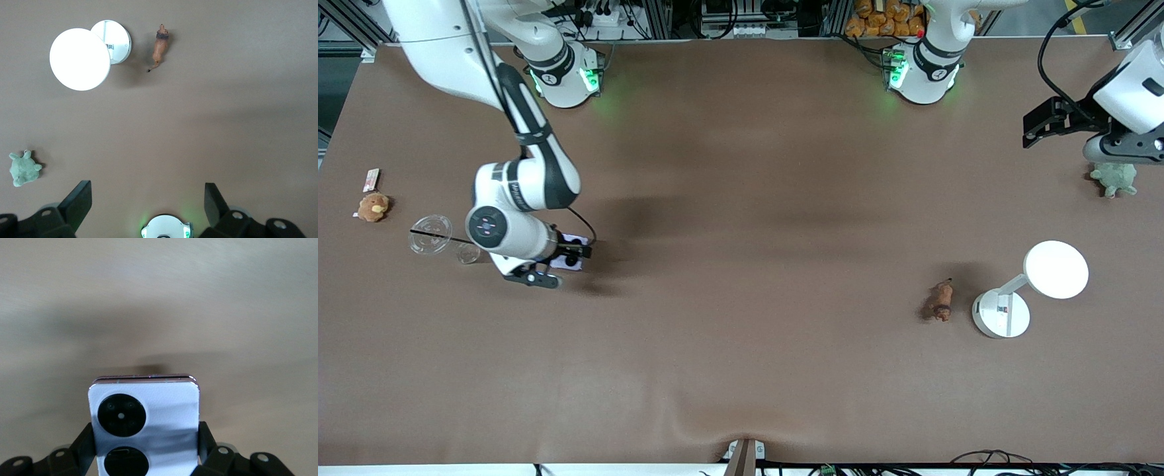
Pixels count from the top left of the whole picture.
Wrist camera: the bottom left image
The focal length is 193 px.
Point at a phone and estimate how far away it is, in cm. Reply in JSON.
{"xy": [144, 411], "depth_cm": 12.7}
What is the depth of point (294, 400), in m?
0.199
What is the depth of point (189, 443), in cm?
13.4
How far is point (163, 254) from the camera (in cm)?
15.0
